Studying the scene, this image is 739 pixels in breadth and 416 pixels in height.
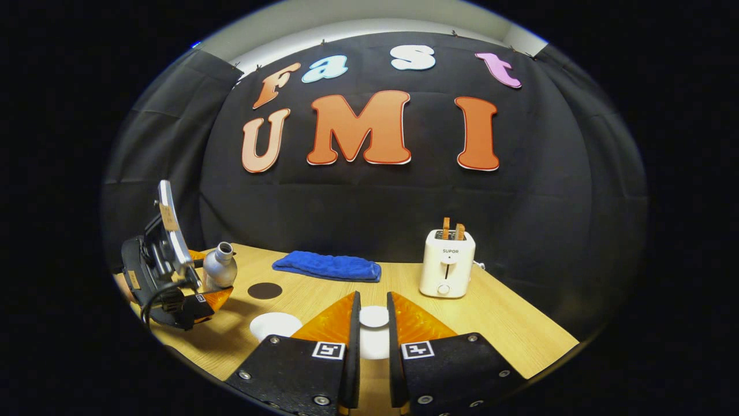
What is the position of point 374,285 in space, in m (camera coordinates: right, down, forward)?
(0.010, 0.237, 0.489)

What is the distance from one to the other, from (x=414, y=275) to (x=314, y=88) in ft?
3.128

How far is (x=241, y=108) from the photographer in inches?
29.55

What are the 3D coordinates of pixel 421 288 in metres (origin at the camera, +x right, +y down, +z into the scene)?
(0.126, 0.217, 0.421)

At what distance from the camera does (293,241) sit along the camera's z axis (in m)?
0.703

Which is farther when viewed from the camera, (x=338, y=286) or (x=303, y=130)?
(x=303, y=130)

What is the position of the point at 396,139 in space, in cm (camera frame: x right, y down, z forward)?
(8.3, -26.8, 55.5)

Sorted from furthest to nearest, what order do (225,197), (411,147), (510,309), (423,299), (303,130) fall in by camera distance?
(225,197), (303,130), (411,147), (423,299), (510,309)

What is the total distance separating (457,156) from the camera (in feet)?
1.661

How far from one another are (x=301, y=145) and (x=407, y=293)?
2.265 ft

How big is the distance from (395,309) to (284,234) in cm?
70.3

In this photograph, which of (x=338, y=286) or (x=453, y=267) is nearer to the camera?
(x=453, y=267)

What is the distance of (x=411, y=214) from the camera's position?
593 millimetres

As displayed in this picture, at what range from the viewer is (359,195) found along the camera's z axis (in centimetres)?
62.2

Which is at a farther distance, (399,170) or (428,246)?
(399,170)

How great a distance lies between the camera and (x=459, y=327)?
25.9cm

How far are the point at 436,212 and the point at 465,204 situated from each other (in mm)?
98

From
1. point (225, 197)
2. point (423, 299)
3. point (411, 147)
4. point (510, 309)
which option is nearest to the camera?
point (510, 309)

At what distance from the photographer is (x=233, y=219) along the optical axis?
75.7cm

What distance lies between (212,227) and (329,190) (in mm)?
860

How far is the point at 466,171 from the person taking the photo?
507 millimetres

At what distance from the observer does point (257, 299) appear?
0.354 metres

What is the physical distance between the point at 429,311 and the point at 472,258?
0.163 m
